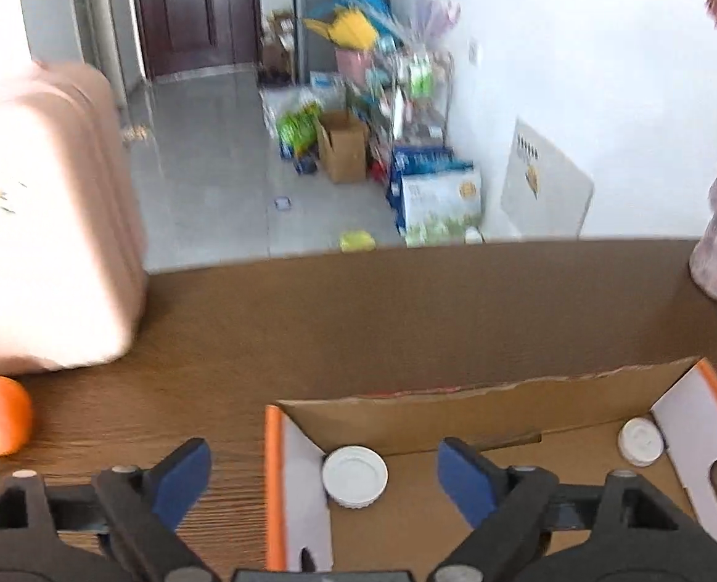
<question>Depth estimate for the point at <608, 167>, please. Round it.</question>
<answer>About 98 centimetres</answer>
<question>the depth at the point at <187, 568>? Round it.</question>
<answer>About 6 centimetres</answer>
<question>Which one is less deep in the scene, the point at <655, 299> or the point at <394, 42>?</question>
<answer>The point at <655, 299></answer>
<question>What's the camera's distance to the point at <286, 201>? Round it.</question>
<answer>About 206 centimetres</answer>
<question>Between the point at <187, 568> and the point at <286, 201>, how far is it? Round it.</question>
<answer>About 207 centimetres</answer>
<question>how far apart the point at <608, 167> and the point at <394, 42>
Round it.</question>
<answer>About 137 centimetres</answer>
<question>Which one is deeper in the image, the point at <238, 270> or the point at <555, 79>?</question>
<answer>The point at <555, 79></answer>
